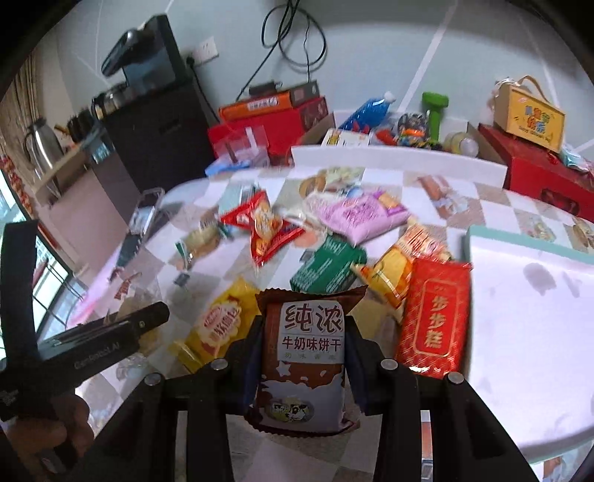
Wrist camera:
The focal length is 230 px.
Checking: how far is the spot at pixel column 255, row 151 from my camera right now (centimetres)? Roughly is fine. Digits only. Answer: 52
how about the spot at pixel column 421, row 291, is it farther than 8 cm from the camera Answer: yes
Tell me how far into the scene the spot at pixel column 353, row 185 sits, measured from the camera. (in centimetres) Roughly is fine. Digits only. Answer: 31
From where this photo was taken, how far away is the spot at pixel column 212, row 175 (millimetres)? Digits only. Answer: 516
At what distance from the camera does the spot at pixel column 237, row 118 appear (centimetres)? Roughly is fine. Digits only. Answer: 51
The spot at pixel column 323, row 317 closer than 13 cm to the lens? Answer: yes
